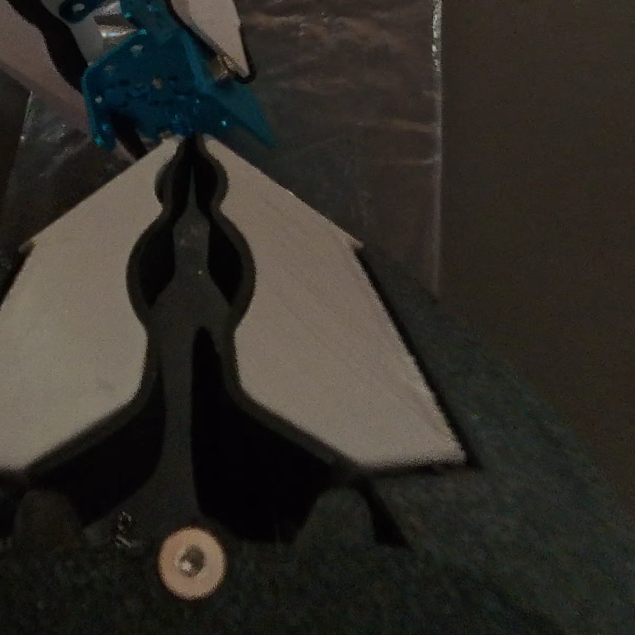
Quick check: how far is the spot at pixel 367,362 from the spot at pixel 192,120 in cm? 12.0 cm
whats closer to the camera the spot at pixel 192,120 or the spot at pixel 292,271 the spot at pixel 292,271
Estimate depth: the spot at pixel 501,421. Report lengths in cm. 7.8 cm
